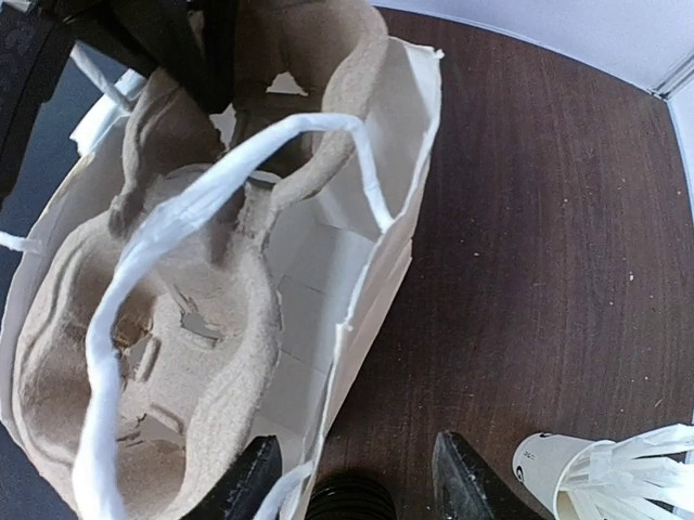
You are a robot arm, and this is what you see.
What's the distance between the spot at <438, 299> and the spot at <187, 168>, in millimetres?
296 millimetres
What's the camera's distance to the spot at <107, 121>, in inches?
5.0 inches
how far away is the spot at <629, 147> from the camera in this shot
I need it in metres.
0.441 metres
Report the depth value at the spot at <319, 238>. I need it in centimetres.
37.2 centimetres
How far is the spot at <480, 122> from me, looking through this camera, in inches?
16.8 inches
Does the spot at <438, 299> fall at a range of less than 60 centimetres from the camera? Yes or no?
Yes
